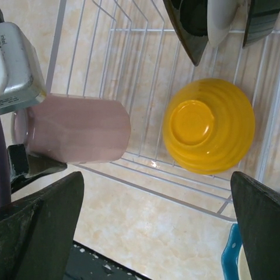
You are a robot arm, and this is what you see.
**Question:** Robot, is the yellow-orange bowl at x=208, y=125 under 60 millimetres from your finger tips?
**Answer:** no

